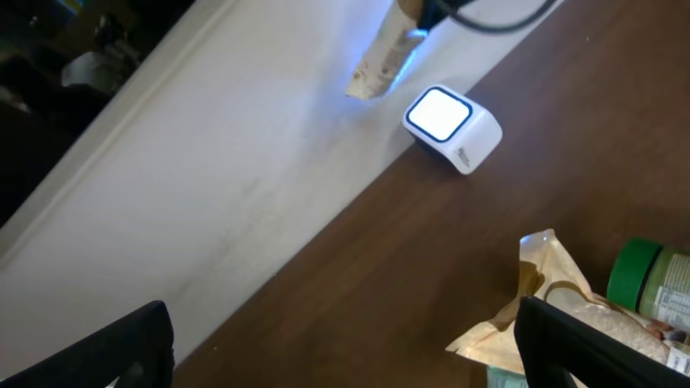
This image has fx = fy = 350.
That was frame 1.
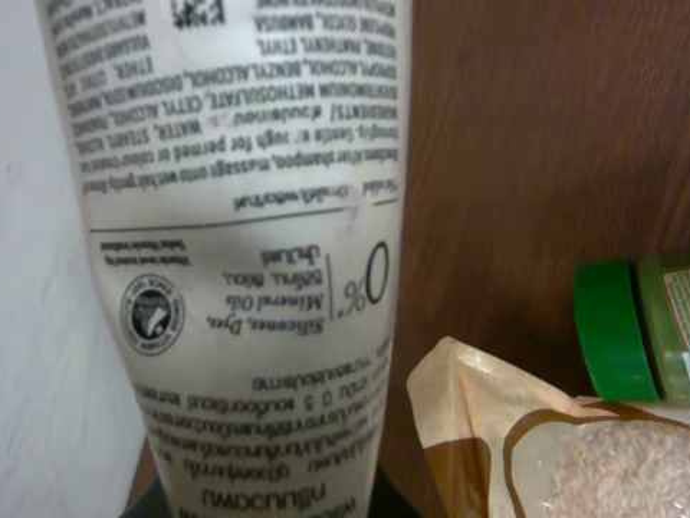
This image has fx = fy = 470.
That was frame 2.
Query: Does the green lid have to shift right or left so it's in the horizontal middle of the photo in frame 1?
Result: Left.
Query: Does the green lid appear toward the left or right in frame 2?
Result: Right.
